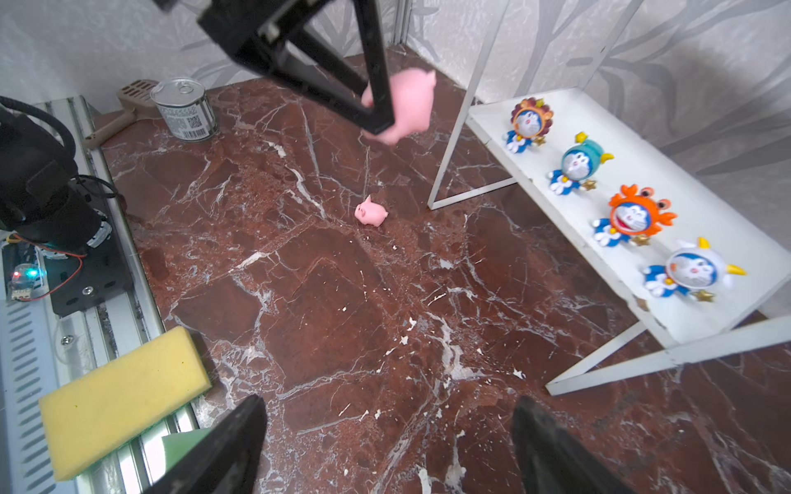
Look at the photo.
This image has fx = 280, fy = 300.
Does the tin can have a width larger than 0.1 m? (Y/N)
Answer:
N
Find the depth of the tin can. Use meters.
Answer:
0.435 m
